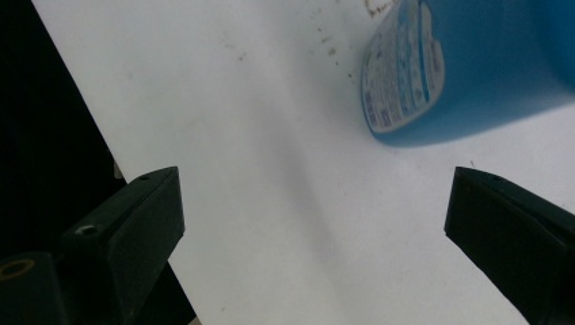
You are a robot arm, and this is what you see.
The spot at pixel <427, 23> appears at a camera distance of 0.12 m.
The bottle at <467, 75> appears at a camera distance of 0.11 m.
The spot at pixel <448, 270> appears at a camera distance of 0.22 m.
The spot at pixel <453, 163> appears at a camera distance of 0.22 m.
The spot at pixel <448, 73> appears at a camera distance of 0.11 m.
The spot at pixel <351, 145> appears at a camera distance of 0.22 m.
